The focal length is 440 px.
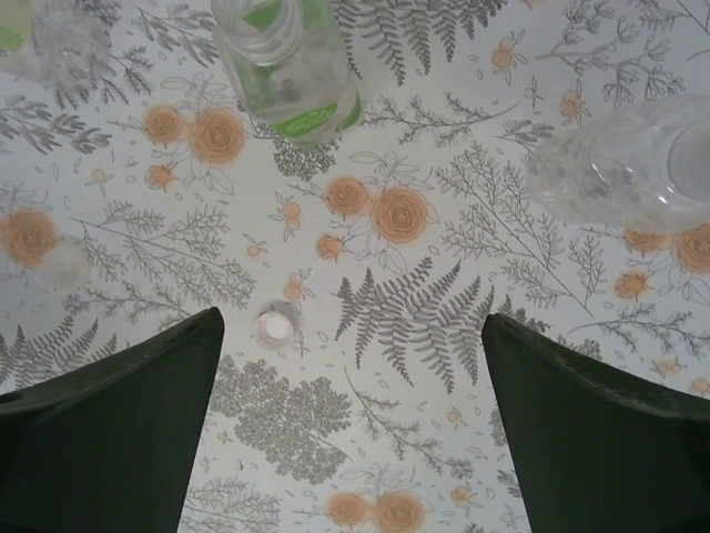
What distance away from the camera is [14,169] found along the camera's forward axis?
0.336 meters

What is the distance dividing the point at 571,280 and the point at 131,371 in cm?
30.5

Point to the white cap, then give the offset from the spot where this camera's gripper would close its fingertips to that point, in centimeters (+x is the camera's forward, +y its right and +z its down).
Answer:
[274, 328], offset (18.7, -6.2, 3.0)

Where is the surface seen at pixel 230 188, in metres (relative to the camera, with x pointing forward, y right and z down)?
(0.326, -0.095, -0.057)

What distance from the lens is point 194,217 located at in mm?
331

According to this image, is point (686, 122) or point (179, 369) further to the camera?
point (686, 122)

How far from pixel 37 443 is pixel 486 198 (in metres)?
0.296

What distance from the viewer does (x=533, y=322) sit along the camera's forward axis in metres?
0.323

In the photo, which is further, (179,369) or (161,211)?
(161,211)

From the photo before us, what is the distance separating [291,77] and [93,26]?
0.740 ft

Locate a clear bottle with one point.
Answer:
(621, 172)

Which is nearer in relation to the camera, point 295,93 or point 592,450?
point 592,450

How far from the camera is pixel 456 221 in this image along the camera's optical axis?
31.8 cm

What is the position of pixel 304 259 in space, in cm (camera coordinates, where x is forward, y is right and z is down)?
(32.9, -4.0, -0.4)

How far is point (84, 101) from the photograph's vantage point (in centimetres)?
32.6

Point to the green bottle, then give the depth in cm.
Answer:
(287, 67), 19.0 cm

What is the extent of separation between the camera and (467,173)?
0.313 meters

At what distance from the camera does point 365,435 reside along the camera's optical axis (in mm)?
343

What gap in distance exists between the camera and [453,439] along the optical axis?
338 millimetres

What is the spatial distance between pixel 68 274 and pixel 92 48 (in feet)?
0.569
